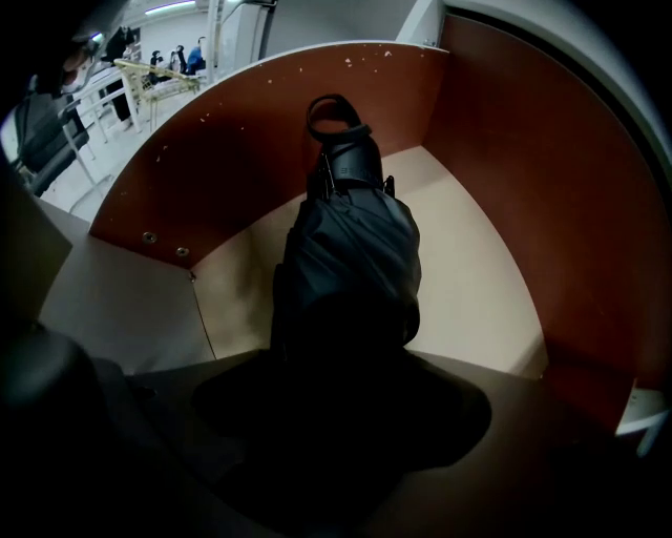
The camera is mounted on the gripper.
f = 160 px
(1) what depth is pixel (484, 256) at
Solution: 170 mm
